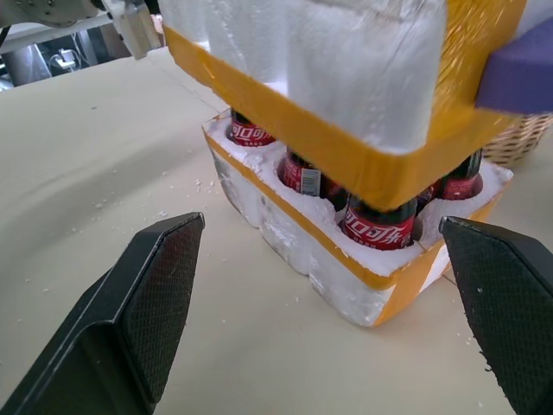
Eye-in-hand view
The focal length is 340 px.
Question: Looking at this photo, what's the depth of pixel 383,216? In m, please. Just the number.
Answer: 0.231

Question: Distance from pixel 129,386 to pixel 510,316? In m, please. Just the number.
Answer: 0.077

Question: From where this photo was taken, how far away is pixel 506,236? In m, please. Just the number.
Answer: 0.076

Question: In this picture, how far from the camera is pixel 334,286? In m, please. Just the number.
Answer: 0.273

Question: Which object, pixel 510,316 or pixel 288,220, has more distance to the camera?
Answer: pixel 288,220

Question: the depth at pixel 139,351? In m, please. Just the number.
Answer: 0.062

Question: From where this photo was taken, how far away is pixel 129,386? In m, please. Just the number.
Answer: 0.063

